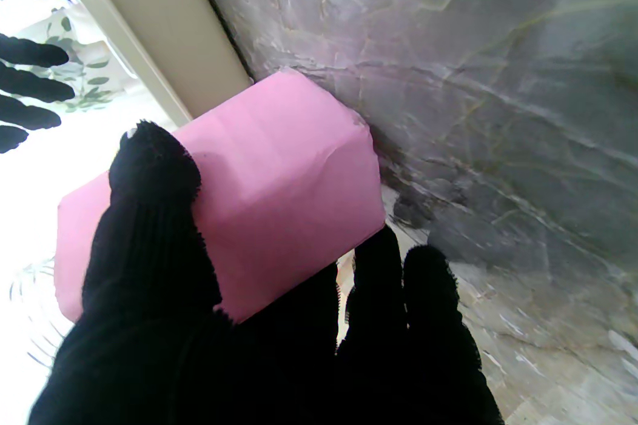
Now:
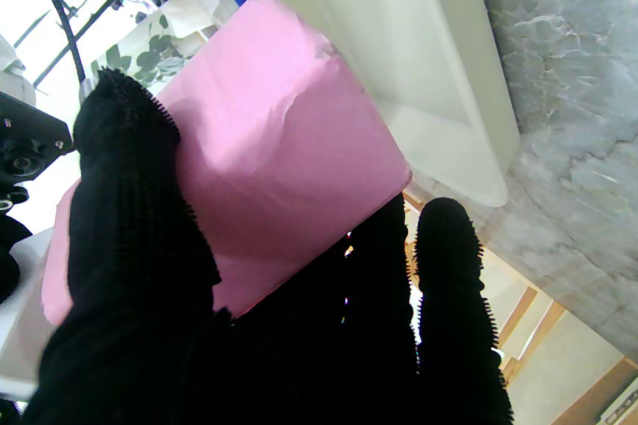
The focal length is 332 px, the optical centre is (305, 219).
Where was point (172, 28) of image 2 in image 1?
[75, 33]
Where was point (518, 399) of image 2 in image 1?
out of view
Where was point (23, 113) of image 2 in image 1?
out of view
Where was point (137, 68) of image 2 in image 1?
[25, 66]
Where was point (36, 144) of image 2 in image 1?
out of view
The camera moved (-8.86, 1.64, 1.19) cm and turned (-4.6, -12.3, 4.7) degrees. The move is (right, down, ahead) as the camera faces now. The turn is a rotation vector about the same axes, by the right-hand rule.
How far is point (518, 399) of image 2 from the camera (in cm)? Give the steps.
Same point in image 1: out of view, so can't triangulate
Depth ≈ 35.0 cm
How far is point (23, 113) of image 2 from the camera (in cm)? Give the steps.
Same point in image 1: out of view, so can't triangulate
Depth ≈ 16.9 cm
